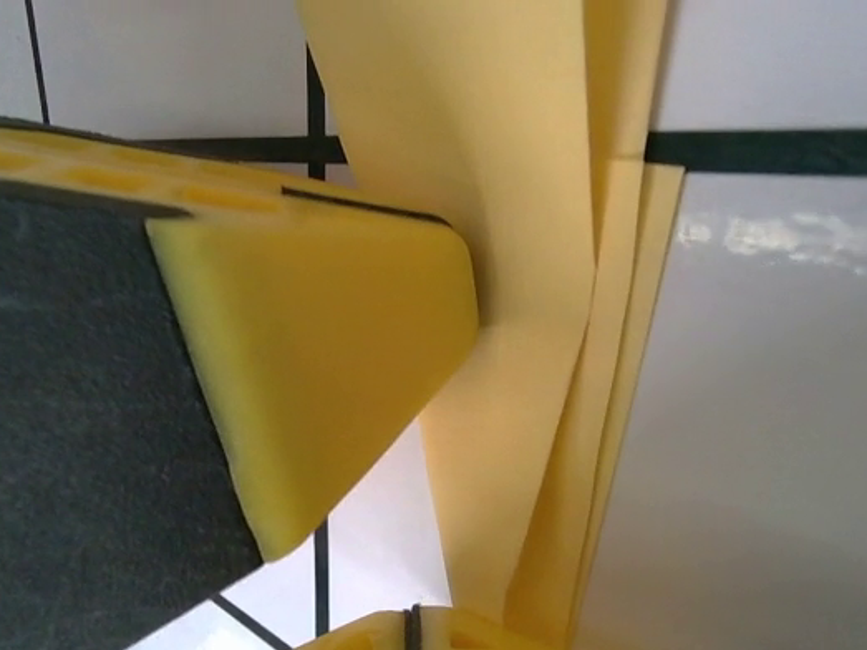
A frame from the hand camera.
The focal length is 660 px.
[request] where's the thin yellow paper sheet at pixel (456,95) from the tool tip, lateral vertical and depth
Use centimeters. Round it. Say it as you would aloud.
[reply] zero centimetres right, then seven centimetres up, then two centimetres forward
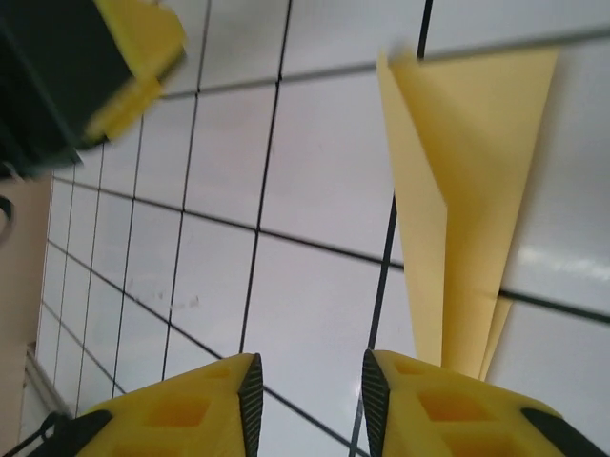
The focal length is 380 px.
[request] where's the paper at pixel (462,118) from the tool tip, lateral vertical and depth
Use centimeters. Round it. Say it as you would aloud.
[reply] seven centimetres right, then four centimetres up, then ten centimetres forward
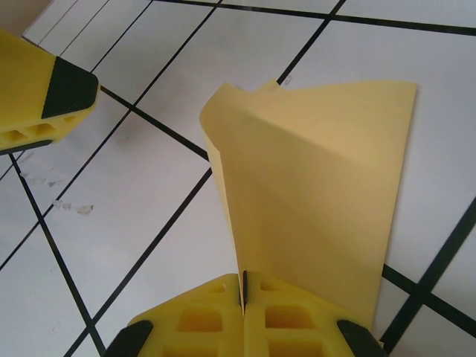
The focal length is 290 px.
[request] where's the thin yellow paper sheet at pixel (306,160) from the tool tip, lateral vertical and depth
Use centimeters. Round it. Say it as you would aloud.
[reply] three centimetres right, then three centimetres up, then five centimetres forward
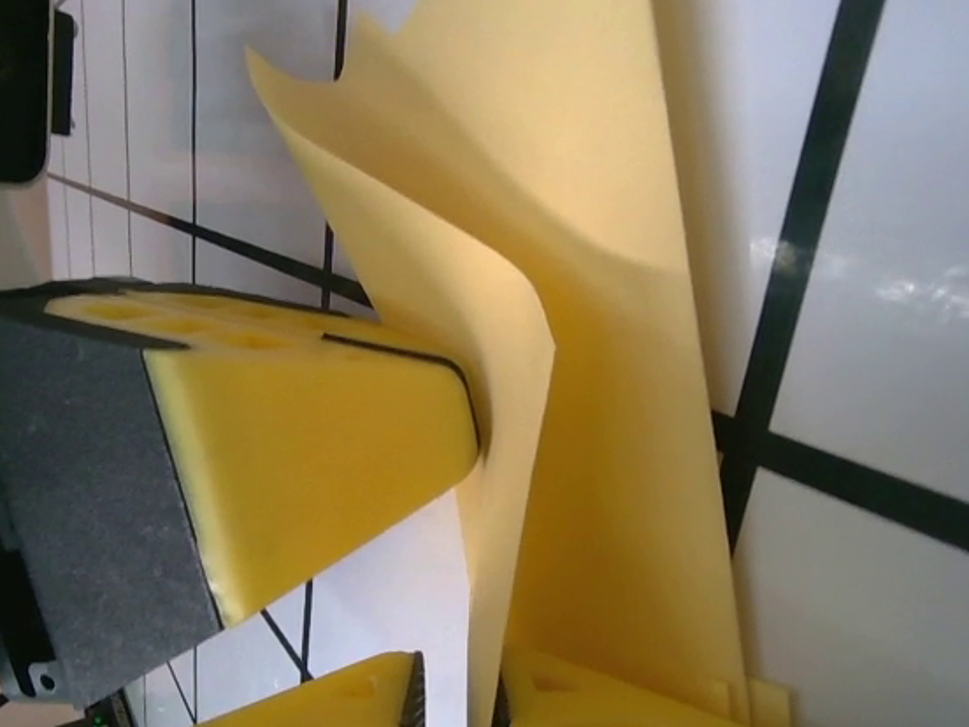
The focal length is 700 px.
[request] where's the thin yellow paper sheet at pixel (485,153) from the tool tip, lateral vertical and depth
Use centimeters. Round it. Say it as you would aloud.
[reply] zero centimetres right, then six centimetres up, then three centimetres forward
